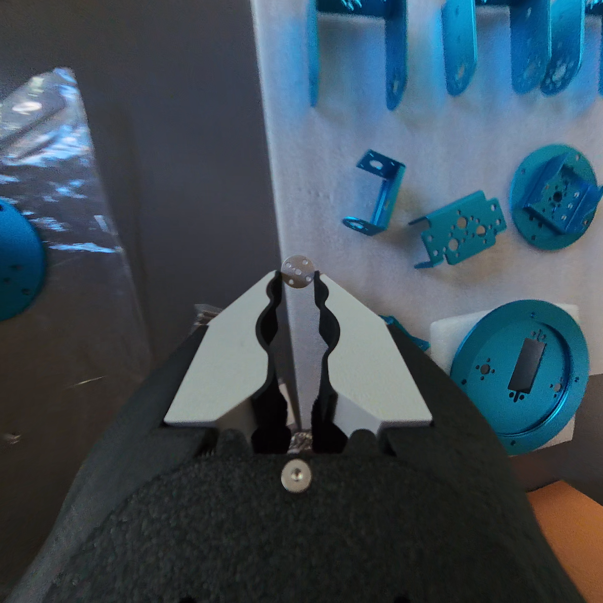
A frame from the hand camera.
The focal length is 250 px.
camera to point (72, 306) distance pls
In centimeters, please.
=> 16.1 centimeters.
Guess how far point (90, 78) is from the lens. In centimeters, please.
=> 15.2 centimeters.
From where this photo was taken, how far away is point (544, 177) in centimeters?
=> 19.0 centimeters.
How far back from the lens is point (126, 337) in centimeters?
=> 16.7 centimeters.
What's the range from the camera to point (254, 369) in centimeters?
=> 7.7 centimeters.
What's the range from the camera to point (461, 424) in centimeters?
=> 6.2 centimeters.
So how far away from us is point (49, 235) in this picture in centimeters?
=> 15.5 centimeters.
